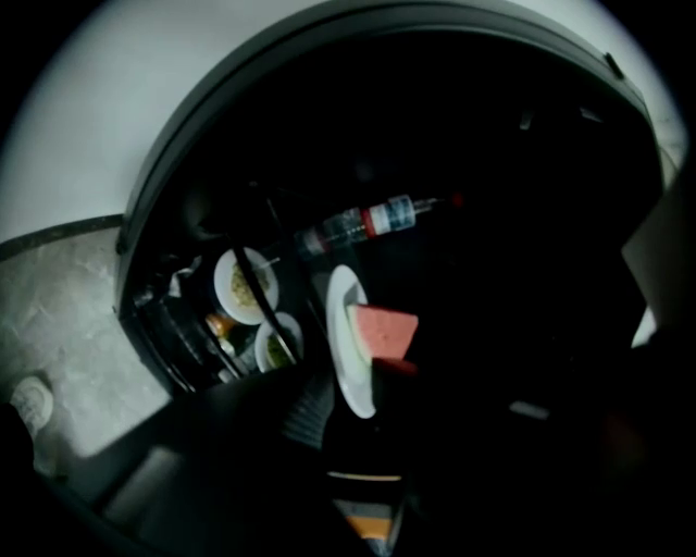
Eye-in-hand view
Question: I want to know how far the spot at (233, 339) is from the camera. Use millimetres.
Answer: 347

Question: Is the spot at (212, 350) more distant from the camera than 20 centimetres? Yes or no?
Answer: Yes

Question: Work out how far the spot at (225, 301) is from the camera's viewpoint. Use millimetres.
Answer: 229

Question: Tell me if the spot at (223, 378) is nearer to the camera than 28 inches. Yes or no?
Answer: Yes

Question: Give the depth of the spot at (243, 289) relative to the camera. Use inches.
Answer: 10.4

